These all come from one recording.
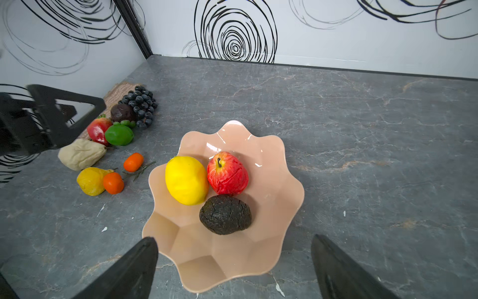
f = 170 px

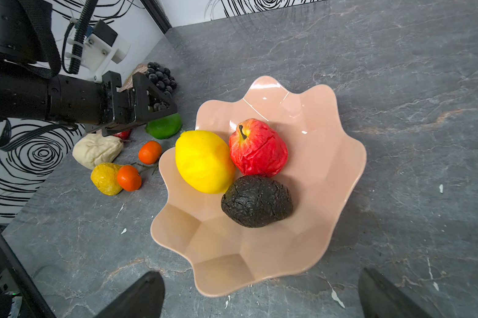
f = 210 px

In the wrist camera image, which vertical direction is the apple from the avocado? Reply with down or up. Up
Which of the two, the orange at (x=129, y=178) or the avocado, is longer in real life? The avocado
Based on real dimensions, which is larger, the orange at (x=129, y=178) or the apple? The apple
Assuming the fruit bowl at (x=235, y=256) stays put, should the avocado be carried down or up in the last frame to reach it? Down
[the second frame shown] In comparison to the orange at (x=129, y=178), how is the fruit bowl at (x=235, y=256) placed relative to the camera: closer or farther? Closer
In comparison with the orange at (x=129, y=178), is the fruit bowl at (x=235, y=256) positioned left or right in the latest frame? Right
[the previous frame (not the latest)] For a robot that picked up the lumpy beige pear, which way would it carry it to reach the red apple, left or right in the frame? Right
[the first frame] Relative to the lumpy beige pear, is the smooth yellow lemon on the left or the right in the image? Right
